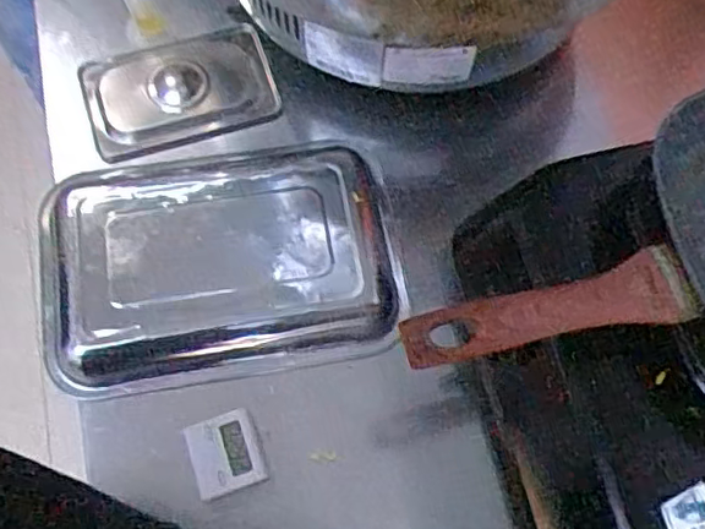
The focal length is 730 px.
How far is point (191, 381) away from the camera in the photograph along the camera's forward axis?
580mm

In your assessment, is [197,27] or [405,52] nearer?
[405,52]

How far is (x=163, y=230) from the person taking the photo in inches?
22.94

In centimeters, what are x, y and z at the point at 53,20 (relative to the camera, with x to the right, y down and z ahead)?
(-27.8, -22.7, 67.9)

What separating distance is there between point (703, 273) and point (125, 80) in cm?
49.5

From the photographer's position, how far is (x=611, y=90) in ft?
3.04

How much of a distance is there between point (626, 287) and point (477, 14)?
0.20 meters

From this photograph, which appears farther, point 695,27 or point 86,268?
point 695,27

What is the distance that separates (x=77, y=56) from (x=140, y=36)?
7.0 centimetres

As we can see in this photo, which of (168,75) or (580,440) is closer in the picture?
(580,440)

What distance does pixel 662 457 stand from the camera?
515 millimetres

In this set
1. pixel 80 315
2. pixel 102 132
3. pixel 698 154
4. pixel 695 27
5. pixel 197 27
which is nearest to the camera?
pixel 698 154

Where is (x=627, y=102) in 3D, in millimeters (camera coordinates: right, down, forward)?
(349, -206, 929)

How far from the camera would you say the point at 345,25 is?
0.53m

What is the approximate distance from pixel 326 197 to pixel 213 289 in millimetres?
122

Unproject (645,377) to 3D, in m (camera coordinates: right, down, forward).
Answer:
(0.204, 0.079, 0.509)

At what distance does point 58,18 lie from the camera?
0.68 m

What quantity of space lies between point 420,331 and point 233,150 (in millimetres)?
292

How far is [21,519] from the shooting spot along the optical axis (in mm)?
340

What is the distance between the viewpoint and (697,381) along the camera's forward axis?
496mm

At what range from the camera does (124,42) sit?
26.15 inches

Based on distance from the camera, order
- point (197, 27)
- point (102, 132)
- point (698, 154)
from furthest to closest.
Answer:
point (197, 27) → point (102, 132) → point (698, 154)

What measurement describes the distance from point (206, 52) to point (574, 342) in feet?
1.33
